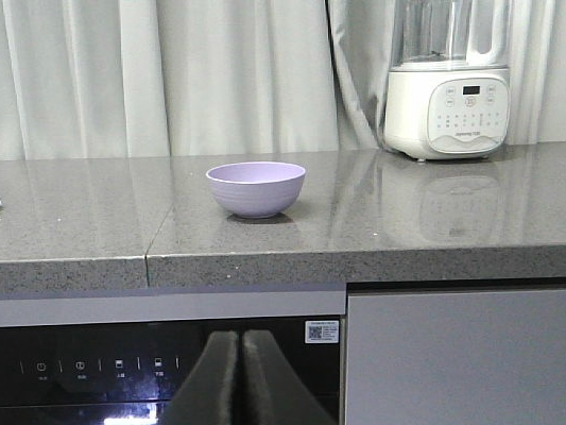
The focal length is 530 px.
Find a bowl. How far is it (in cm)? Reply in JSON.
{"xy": [253, 188], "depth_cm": 65.3}
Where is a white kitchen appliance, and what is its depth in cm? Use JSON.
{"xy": [448, 74], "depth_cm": 94.0}
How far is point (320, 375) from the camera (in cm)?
65.6
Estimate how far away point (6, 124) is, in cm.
119.0
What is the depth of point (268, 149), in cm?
119.7
